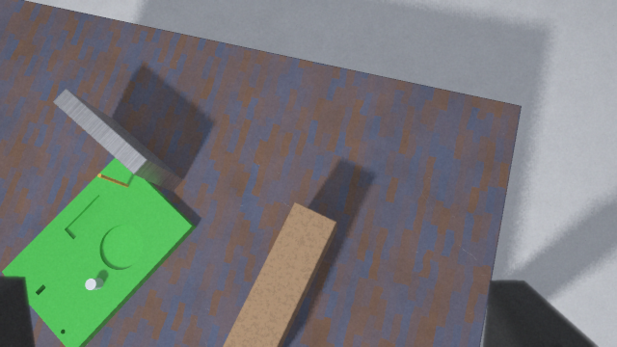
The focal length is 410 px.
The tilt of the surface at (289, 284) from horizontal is 0°.
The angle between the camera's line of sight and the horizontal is 77°.
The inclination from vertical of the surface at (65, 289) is 90°.
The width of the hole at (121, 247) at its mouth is 0.05 m.
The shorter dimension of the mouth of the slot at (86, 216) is 0.02 m.
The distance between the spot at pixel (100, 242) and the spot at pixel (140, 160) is 0.15 m.
